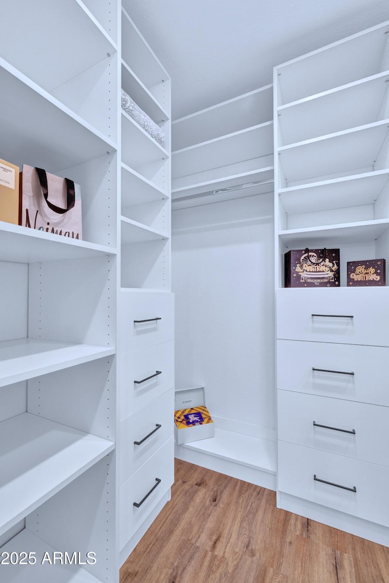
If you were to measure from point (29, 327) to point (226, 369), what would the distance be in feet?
4.55

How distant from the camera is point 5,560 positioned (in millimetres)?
1026

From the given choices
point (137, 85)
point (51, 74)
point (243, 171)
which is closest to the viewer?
point (51, 74)

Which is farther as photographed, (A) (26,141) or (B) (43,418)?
(B) (43,418)

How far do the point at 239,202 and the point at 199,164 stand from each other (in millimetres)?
443

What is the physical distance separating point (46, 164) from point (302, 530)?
80.8 inches

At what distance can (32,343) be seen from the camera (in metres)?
1.08

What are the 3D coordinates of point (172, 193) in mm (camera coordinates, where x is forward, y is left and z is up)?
(2033, 172, 752)

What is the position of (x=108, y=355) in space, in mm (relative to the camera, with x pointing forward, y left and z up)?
(996, 323, -241)

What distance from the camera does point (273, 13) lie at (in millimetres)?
1248

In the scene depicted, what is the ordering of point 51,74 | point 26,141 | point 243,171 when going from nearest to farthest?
1. point 26,141
2. point 51,74
3. point 243,171

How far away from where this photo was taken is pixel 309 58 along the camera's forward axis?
1.38 m

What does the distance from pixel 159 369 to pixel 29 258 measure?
77 cm

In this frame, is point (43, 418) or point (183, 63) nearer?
point (43, 418)

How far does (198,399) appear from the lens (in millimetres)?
2120

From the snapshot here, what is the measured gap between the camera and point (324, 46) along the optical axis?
140 centimetres

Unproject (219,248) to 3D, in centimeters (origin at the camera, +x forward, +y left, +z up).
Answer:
(209, -20, 34)

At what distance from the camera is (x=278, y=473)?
1.43 m

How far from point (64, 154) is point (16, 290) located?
61 cm

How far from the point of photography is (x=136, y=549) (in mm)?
1190

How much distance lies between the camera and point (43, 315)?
1.17 meters

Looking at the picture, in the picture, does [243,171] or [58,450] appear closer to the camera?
[58,450]

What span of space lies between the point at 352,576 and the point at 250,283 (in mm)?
1534
